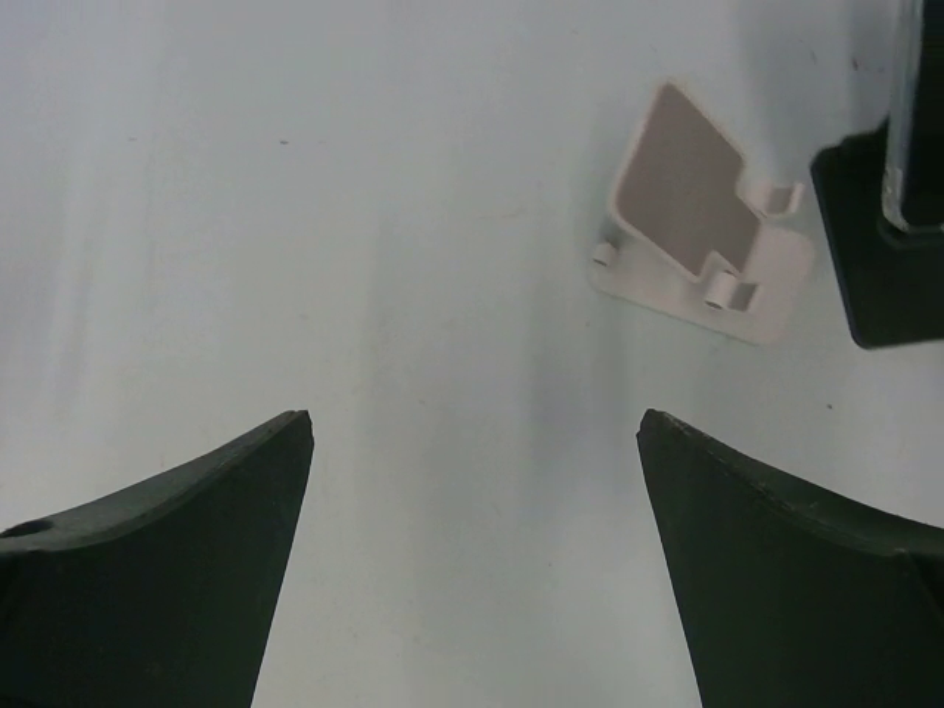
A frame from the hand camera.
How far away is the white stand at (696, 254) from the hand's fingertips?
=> ~15.6 centimetres
